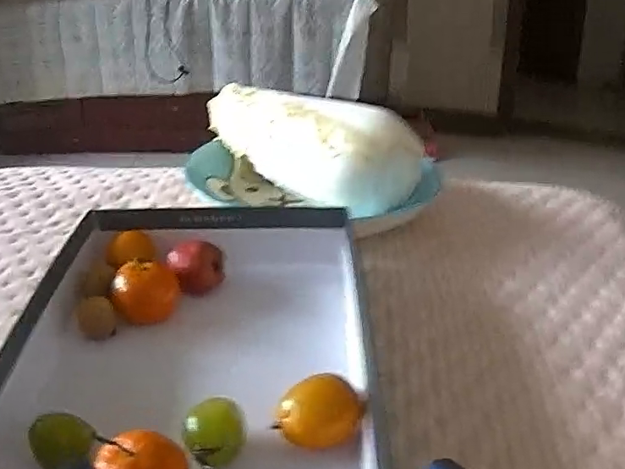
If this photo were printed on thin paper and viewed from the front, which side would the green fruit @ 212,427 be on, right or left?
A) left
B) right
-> A
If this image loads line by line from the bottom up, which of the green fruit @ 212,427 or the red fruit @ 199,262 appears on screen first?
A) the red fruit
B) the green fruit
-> B
